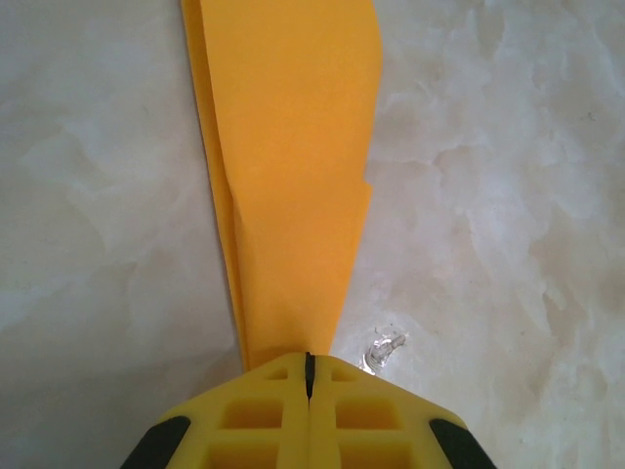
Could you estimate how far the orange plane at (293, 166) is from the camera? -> As far as I can tell, the orange plane at (293, 166) is 10.3 cm from the camera.
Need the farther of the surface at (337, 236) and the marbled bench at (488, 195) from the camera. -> Of the pair the surface at (337, 236) and the marbled bench at (488, 195), the one farther out is the marbled bench at (488, 195).
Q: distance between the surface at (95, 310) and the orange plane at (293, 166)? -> The 3D distance between the surface at (95, 310) and the orange plane at (293, 166) comes to 5.8 cm.
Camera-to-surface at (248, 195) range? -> The surface at (248, 195) appears at a camera distance of 9.6 cm.
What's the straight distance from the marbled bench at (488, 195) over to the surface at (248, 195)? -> The segment joining the marbled bench at (488, 195) and the surface at (248, 195) has a length of 8.8 cm.
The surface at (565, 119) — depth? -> Seen from the camera, the surface at (565, 119) lies at a depth of 16.2 cm.
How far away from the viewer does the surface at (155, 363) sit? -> The estimated depth of the surface at (155, 363) from the camera is 8.4 cm.
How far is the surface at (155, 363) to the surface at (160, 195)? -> The straight-line distance between the surface at (155, 363) and the surface at (160, 195) is 3.8 cm.
